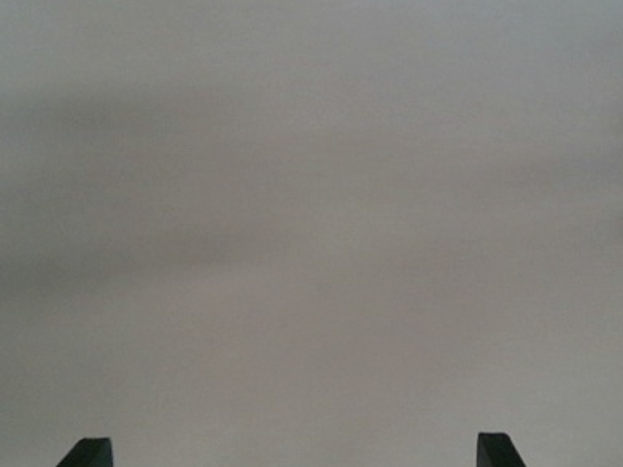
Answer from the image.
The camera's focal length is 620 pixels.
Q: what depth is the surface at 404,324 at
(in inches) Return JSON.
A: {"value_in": 21.2}
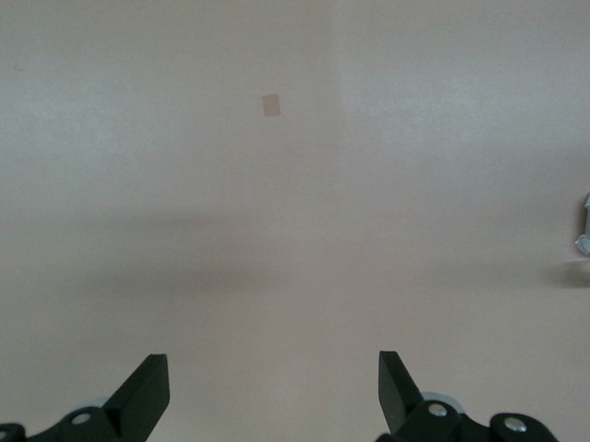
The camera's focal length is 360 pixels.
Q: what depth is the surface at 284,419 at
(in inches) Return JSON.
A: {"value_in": 24.3}
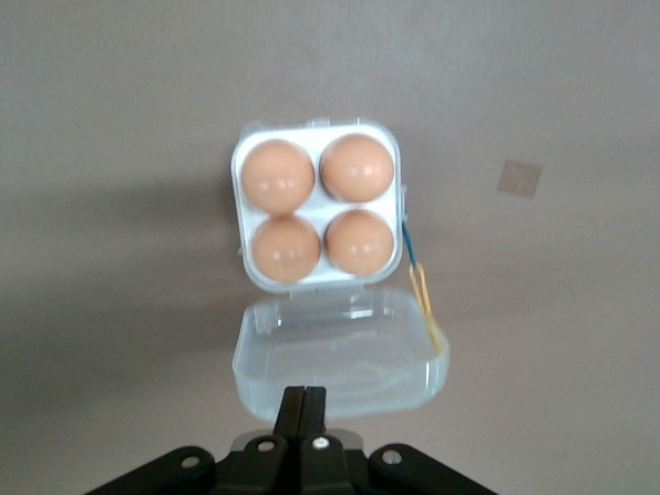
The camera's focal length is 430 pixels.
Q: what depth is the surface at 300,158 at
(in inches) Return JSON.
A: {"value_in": 9.6}
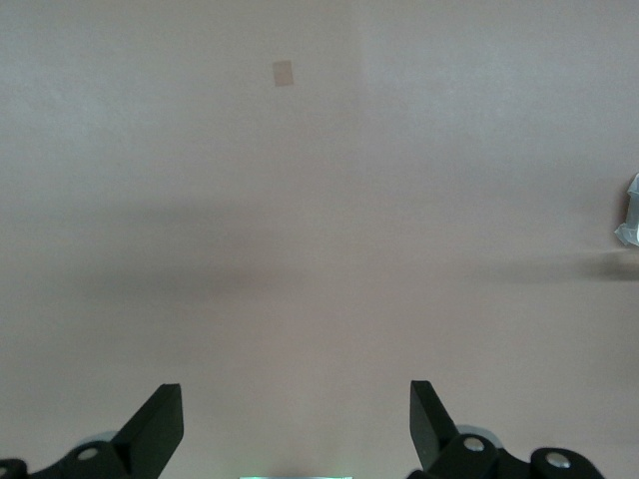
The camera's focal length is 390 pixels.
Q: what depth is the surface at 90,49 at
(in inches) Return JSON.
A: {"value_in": 19.1}
